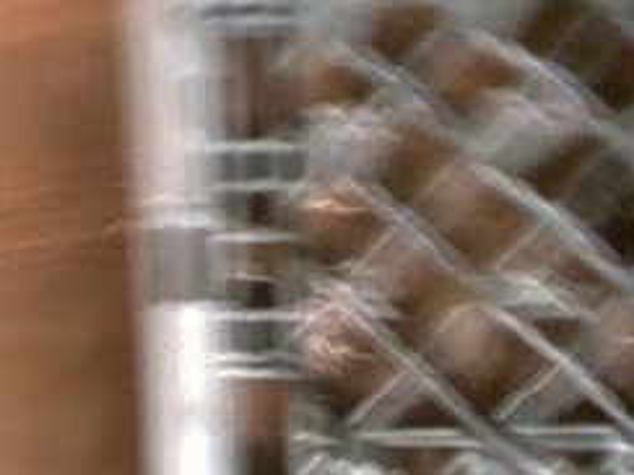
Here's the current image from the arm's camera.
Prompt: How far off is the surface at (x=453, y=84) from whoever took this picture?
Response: Around 34.7 cm.

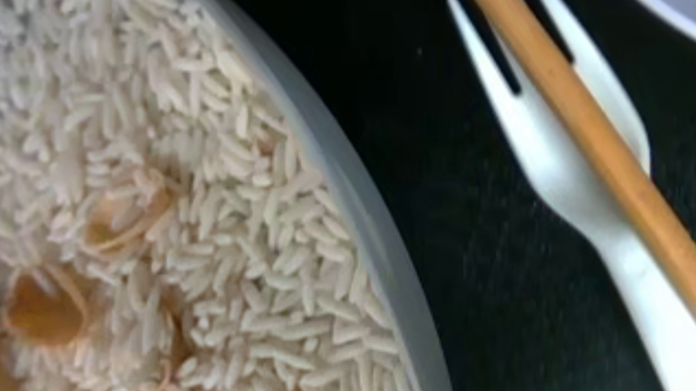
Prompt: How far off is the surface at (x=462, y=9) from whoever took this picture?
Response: Around 14.6 cm.

